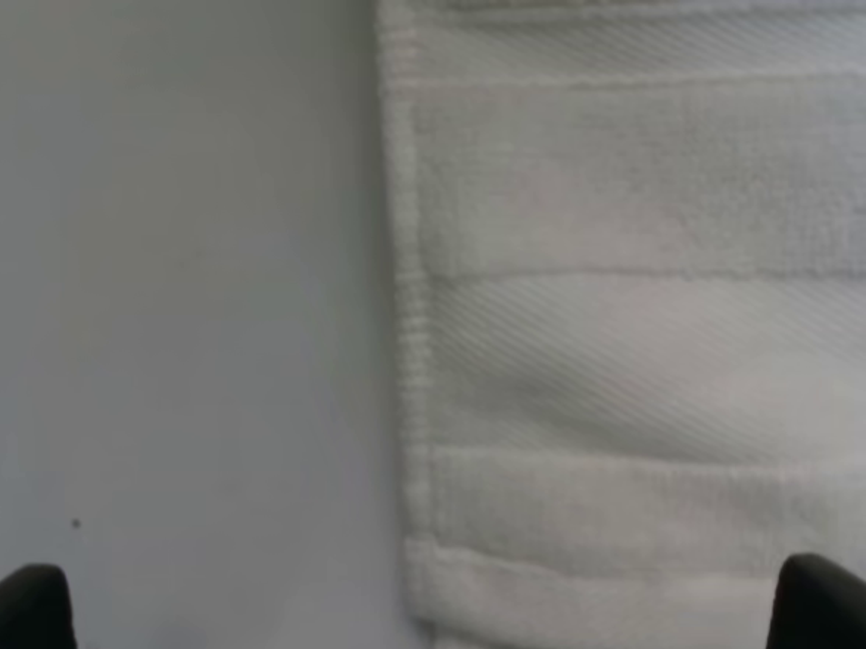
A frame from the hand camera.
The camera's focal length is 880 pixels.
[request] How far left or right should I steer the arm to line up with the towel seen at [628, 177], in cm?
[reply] right: 3.3
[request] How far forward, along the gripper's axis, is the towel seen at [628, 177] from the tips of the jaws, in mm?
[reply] 42
